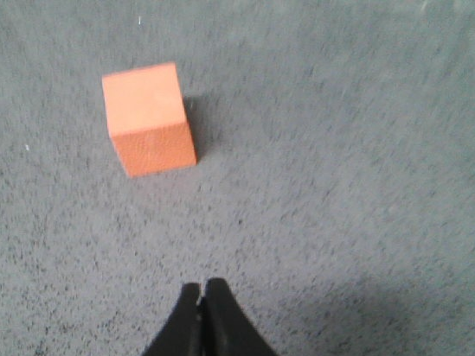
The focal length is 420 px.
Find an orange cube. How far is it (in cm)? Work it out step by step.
Pixel: (149, 131)
Endpoints: (137, 69), (157, 171)
Apparent span = √((157 − 137)² + (171 − 69)²) = 104 px
Physical span ≈ 8.2 cm
Distance from the camera = focal length × physical span / apparent span = 420 × 8.2 / 104 = 33.1 cm
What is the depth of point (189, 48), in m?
0.433
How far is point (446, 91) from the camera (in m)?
0.376
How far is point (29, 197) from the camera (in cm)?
35.8
